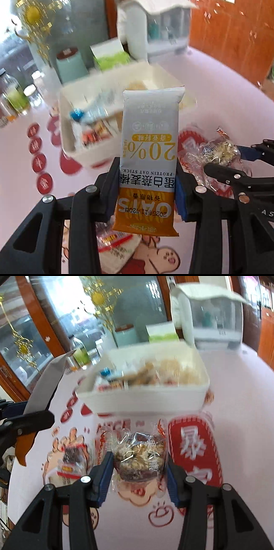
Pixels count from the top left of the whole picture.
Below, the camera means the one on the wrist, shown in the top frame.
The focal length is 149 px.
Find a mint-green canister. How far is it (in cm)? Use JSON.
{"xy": [71, 65], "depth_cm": 45.9}
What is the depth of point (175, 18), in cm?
47.6
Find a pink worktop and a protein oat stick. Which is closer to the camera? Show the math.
Pink worktop: pixel (229, 86), depth ≈ 52.4 cm
Protein oat stick: pixel (149, 153), depth ≈ 10.3 cm
Comparison: 10.3 < 52.4
Closer to the camera: protein oat stick
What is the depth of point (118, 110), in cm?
34.2
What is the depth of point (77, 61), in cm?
46.7
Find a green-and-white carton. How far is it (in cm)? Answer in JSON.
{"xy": [111, 56], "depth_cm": 53.3}
